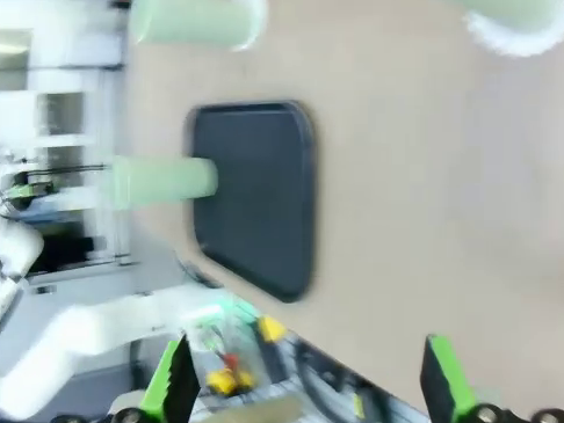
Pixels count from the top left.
The z-distance from the camera to the spot at pixel (398, 384) is forty-two centimetres.
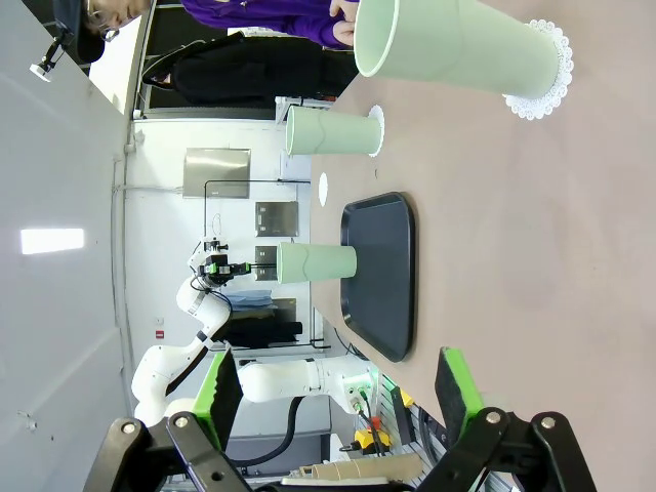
The z-distance from the camera to the spot at pixel (161, 263) is four hundred eight centimetres.
